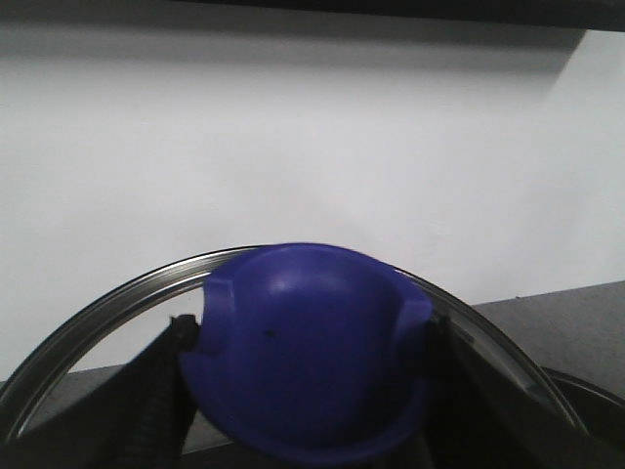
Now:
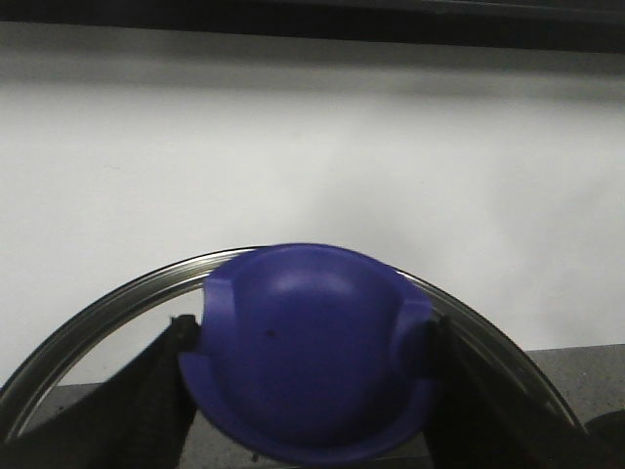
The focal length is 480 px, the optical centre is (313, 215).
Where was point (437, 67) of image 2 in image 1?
[274, 32]
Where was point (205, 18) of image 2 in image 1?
out of view
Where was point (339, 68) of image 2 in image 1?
[165, 31]
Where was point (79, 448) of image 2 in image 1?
on the gripper
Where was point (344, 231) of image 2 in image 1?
[196, 207]
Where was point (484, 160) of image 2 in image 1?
[334, 129]
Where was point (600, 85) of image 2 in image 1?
[436, 52]
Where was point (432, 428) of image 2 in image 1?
on the gripper
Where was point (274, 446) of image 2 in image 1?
on the gripper
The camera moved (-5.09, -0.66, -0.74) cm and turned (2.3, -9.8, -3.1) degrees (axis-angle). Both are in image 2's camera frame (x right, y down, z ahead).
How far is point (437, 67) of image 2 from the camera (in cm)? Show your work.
In image 1: (274, 32)
Lens distortion: small
With the camera's turn undone = (274, 32) rotated by (-2.3, 9.8, 3.1) degrees = (366, 54)
Shift in x = 366 - 437 = -71 px
Pixels from centre = 366 - 313 = 53 px
Depth = (focal length * move right - pixels from centre * move ahead) / shift = (480 * (-5.09) - 53 * (-0.74)) / (-71) = (-2443.2 - (-39.22)) / (-71) = -2403.98 / (-71) = 33.9 cm
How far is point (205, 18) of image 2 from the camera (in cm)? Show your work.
In image 1: out of view, so can't triangulate
Depth: about 23.9 cm
